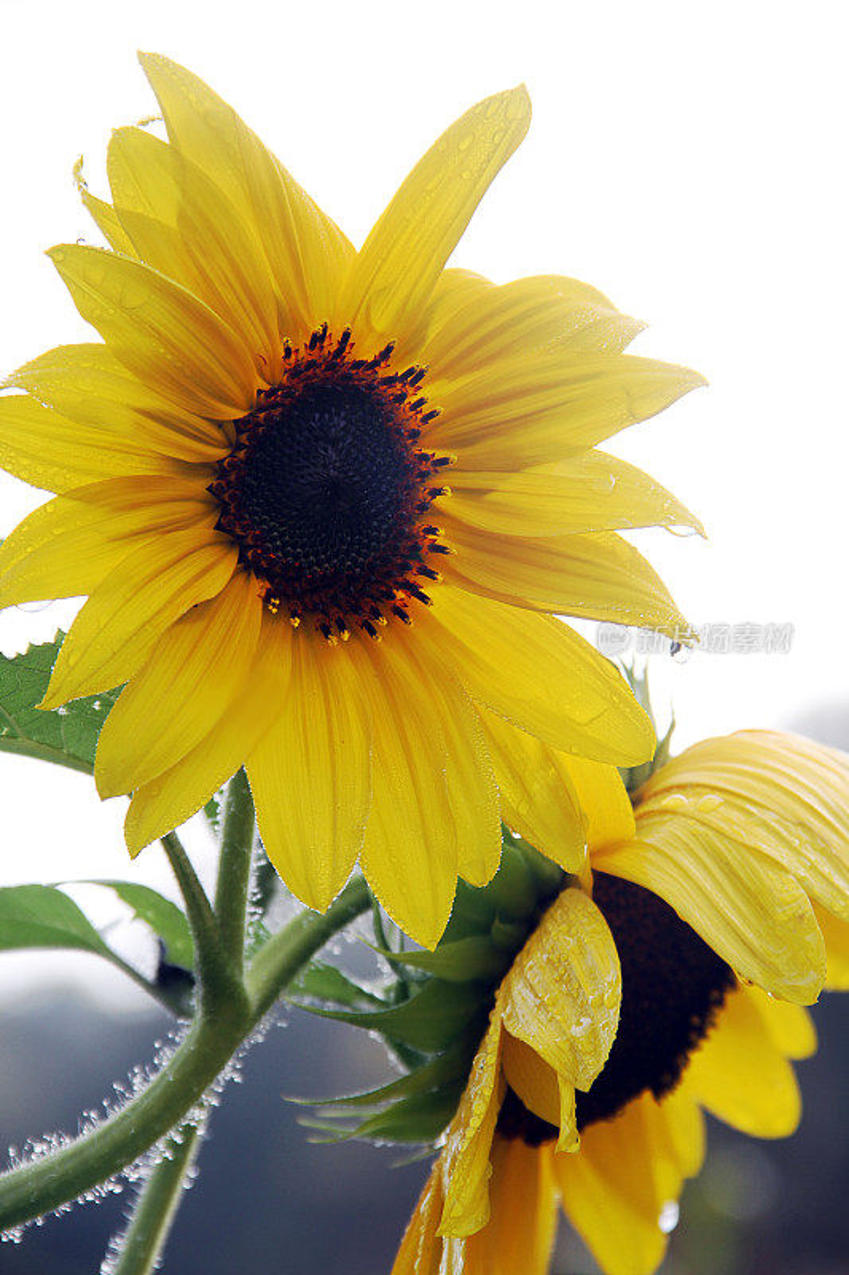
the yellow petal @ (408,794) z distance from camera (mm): 270
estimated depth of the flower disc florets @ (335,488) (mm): 291
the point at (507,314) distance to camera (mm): 268
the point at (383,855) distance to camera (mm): 265
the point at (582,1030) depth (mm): 266
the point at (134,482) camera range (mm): 262
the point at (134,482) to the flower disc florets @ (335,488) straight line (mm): 41
